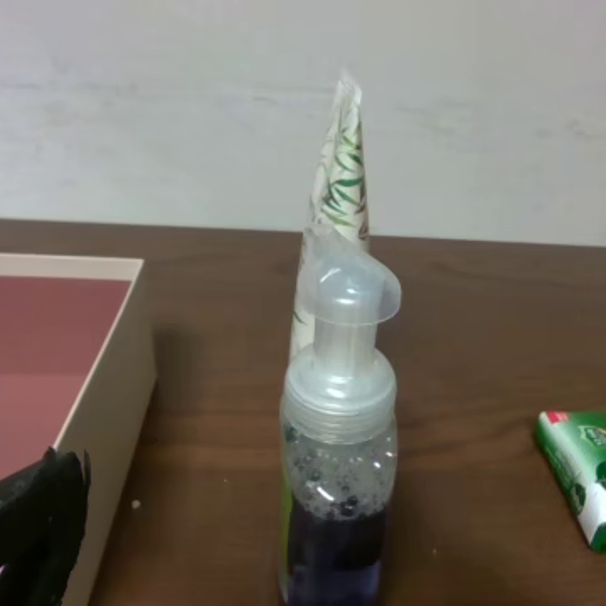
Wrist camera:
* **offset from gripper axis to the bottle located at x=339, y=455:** 5 mm to the left, 55 mm down.
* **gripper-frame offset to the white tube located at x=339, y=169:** 8 mm to the left, 22 mm up, 183 mm forward.
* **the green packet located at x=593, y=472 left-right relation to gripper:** Right.
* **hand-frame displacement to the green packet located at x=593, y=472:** 132 mm to the right, 140 mm down, 164 mm forward.
